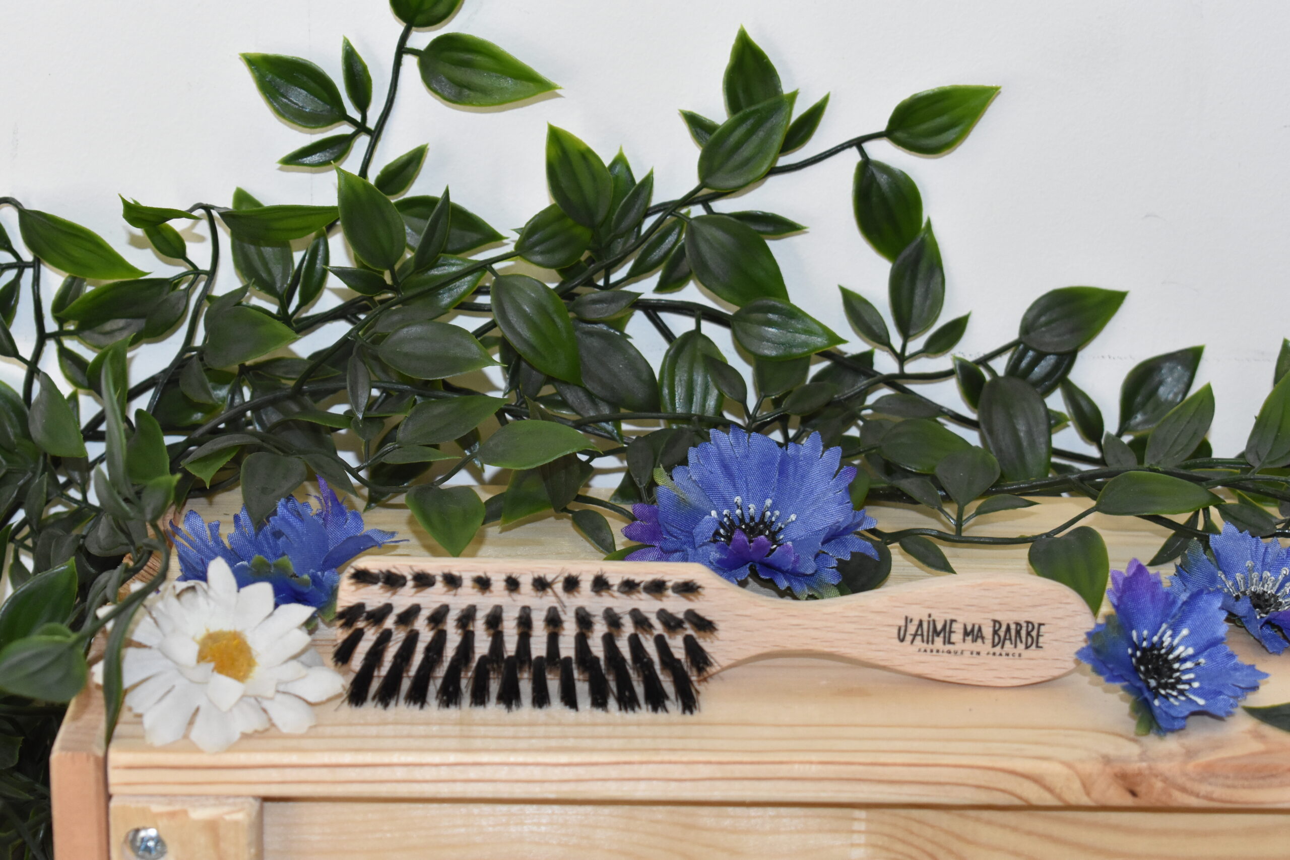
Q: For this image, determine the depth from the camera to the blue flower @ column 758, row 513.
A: Looks like 11.6 in.
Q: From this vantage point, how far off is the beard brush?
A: It's roughly 10.8 in from the lens.
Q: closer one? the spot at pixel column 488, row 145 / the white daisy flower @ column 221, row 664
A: The white daisy flower @ column 221, row 664 sits closer.
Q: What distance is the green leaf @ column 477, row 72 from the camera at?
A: That's 13.2 in.
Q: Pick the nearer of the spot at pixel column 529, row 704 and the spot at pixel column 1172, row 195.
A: Pretty sure it's the spot at pixel column 529, row 704.
